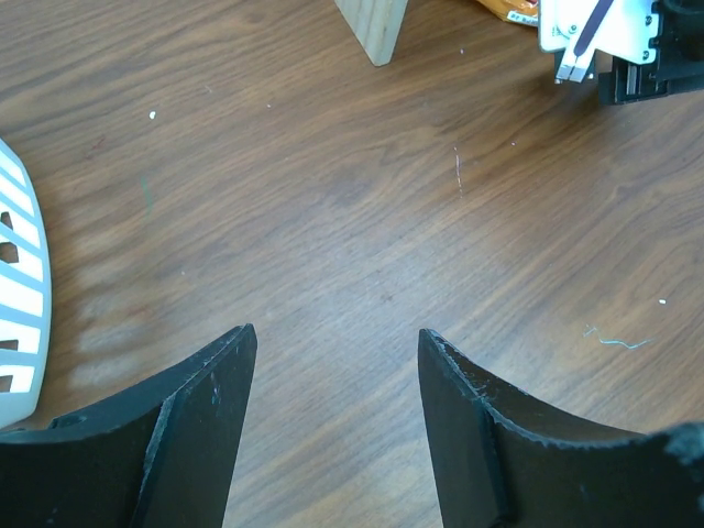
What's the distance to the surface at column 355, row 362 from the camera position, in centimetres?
29.6 centimetres
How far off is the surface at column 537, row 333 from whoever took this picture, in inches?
12.6 inches
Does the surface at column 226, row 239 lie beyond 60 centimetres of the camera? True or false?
false
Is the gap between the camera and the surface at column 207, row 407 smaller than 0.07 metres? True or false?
false
